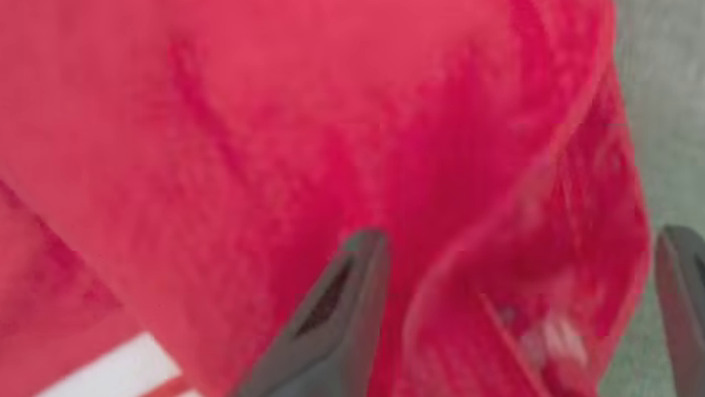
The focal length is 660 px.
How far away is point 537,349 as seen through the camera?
0.400 ft

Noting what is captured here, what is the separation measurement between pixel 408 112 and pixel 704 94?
58 millimetres

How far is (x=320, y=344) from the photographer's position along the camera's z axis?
84 mm

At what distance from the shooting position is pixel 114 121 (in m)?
0.152

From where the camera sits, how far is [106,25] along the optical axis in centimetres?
15.6

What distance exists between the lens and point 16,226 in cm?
16.1

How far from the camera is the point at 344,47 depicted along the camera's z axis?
0.448 feet

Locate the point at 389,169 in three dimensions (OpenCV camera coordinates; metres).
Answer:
(0.007, -0.006, 0.131)

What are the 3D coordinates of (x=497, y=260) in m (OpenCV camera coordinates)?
(0.027, 0.012, 0.124)

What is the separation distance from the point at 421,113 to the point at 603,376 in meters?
0.063

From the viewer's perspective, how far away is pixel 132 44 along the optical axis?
0.506 ft

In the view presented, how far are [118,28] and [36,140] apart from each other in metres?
0.029

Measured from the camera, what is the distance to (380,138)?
0.132 meters

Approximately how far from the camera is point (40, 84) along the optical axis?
0.517 ft

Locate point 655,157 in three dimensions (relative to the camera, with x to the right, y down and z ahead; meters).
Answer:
(0.057, -0.007, 0.118)

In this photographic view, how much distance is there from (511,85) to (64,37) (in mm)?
100
